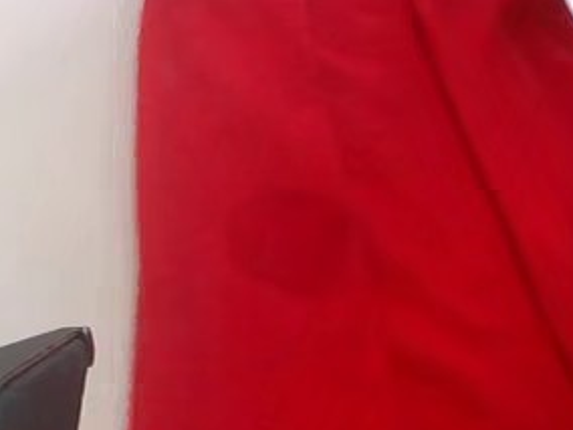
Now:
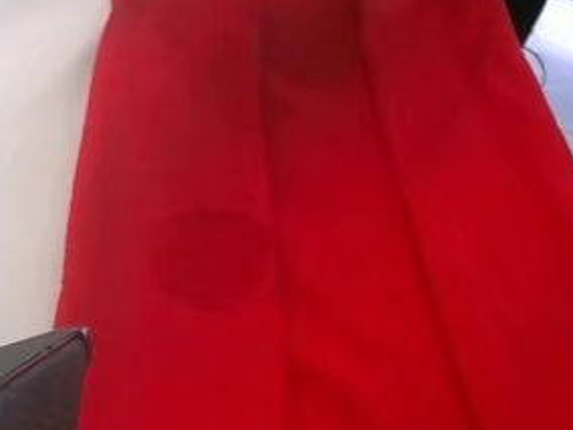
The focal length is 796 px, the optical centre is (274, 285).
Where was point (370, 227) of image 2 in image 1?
[450, 203]
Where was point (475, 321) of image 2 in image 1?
out of view
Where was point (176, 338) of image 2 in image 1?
[267, 326]
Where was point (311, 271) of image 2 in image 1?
[398, 251]
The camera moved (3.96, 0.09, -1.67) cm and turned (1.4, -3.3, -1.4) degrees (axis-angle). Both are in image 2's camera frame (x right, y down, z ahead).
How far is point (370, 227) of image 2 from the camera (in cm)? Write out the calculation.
Same point in image 1: (450, 203)
Lens distortion: small
Corrected for the turn = (450, 203) rotated by (-1.4, 3.3, 1.4) degrees = (500, 226)
Parallax in x = 500 - 370 = 130 px
Pixels from centre = 500 - 274 = 226 px
Depth = (focal length * move right - pixels from centre * move ahead) / parallax = (796 * 3.96 - 226 * (-1.67)) / 130 = (3152.16 - (-377.42)) / 130 = 3529.58 / 130 = 27.2 cm
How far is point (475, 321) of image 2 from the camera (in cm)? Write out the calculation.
Same point in image 1: out of view, so can't triangulate
Depth ≈ 24.5 cm
